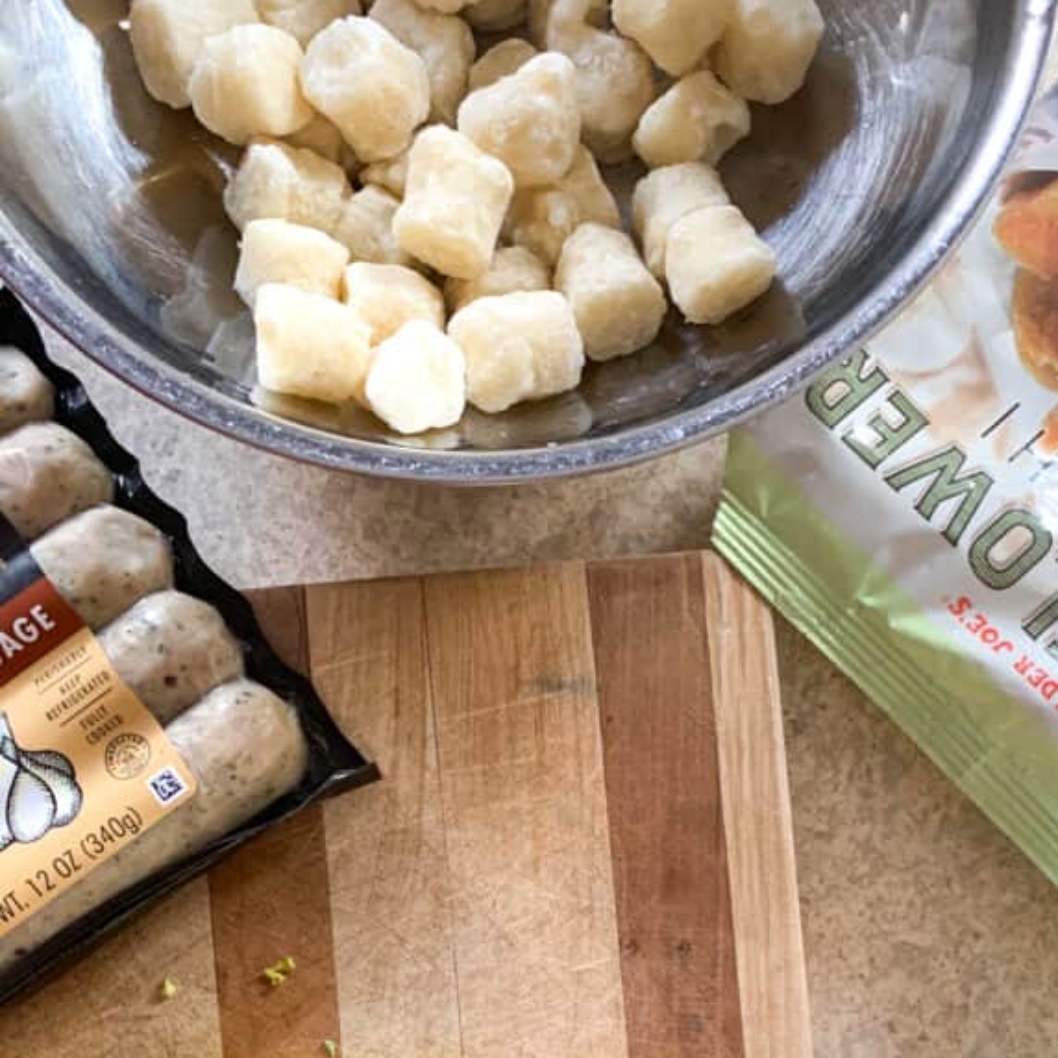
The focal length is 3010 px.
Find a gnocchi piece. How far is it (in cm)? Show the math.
Position in the image: (452, 202)
Opposite edges: (446, 124), (454, 274)
Size in pixels = √((454 - 446)² + (274 - 124)²) = 150 px
Physical size ≈ 3.0 cm
Distance from the camera = focal length · physical size / size in pixels = 3010 · 3.0 / 150 = 60.2 cm
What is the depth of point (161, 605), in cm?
63.7
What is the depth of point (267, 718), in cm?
63.6
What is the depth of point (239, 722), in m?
0.633
